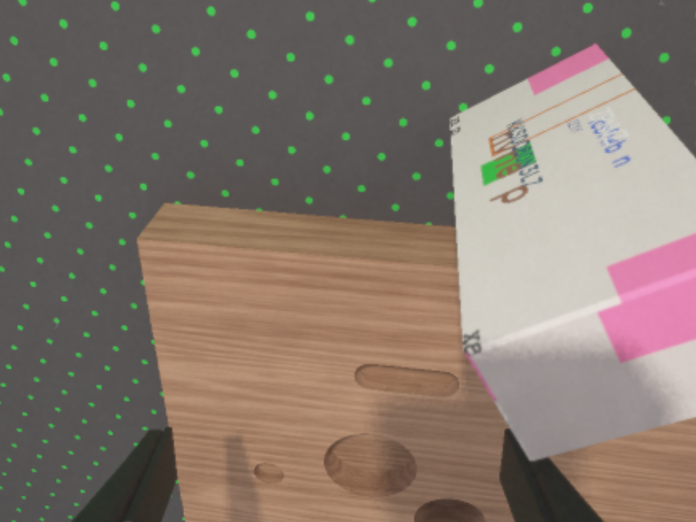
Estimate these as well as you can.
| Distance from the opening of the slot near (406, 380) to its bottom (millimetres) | 7 |
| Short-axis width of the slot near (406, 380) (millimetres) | 12 |
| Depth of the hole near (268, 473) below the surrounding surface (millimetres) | 5 |
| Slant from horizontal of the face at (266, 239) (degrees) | 90 |
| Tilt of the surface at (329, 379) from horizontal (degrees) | 0 |
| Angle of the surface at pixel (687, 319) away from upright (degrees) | 90 |
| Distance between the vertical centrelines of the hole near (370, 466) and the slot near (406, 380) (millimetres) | 47 |
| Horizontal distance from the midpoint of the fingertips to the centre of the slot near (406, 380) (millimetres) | 25 |
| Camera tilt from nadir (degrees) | 32 |
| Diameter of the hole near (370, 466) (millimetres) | 36 |
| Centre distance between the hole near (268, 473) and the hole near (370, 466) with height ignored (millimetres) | 42 |
